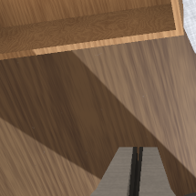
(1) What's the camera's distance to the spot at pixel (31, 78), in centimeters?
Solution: It's 54.0 centimeters away.
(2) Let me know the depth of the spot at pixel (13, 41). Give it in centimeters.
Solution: Somewhere near 46.3 centimeters.
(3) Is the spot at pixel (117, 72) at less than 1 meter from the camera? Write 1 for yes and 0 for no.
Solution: 1
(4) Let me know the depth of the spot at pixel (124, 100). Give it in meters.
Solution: About 0.539 meters.
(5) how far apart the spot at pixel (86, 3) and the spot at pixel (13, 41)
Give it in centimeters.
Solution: Roughly 8.5 centimeters.
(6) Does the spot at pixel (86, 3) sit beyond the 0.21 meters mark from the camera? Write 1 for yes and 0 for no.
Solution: 1
